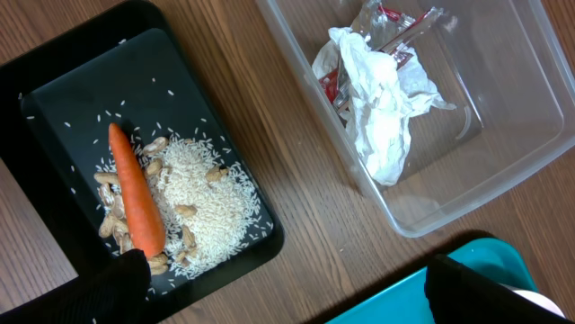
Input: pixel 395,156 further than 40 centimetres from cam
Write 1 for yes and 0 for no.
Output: 0
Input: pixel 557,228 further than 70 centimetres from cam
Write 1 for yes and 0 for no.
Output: 0
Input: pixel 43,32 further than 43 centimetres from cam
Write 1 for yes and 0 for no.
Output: 0
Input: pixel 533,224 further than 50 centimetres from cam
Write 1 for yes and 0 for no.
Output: 0
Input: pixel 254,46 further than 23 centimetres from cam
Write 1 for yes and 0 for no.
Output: 1
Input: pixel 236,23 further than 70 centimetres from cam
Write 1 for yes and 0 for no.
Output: 0
